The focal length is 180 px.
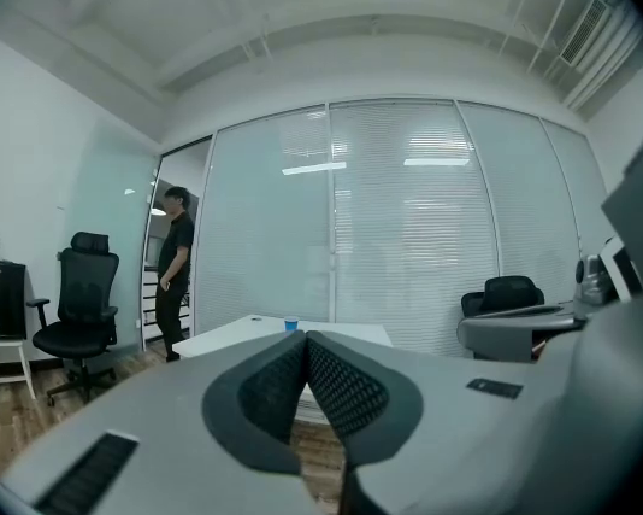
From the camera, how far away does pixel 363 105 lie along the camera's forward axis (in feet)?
3.441

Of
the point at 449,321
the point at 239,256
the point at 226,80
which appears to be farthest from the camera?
the point at 226,80

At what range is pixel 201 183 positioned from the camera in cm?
120.1

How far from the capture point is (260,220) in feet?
3.655

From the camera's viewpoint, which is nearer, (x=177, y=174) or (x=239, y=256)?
(x=239, y=256)

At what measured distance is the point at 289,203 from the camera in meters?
1.092

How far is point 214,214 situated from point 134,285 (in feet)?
3.883

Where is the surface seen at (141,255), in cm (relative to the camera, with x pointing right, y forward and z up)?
(-177.2, 130.2, -2.4)

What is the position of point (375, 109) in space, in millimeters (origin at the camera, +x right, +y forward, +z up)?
(411, 1032, 1038)

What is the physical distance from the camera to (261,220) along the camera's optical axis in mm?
1113

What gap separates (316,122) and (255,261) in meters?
1.069

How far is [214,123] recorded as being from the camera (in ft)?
4.069

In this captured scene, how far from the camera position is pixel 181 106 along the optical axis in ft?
4.479

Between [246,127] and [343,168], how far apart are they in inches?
36.23

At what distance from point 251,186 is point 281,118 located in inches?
23.96

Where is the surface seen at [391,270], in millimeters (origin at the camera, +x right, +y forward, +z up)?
(387, 980, -76)

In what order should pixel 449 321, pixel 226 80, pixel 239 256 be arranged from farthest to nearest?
pixel 226 80 > pixel 239 256 > pixel 449 321

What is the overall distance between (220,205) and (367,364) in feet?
4.573

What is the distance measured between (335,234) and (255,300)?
643mm

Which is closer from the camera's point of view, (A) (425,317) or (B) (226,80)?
(A) (425,317)

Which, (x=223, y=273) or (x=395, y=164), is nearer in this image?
(x=395, y=164)

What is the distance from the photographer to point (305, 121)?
1.109 m

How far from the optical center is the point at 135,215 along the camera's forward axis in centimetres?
119.6
